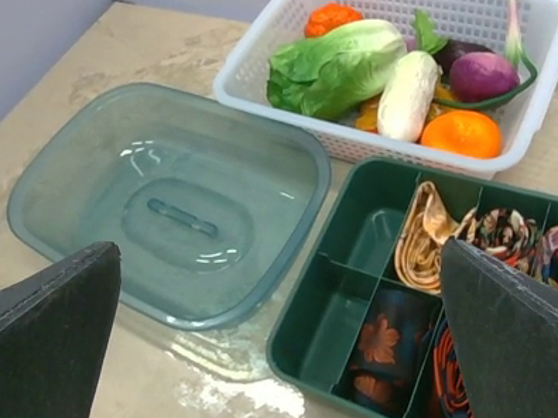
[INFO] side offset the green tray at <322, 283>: 4.0 cm right
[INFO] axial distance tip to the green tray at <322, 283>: 19.0 cm
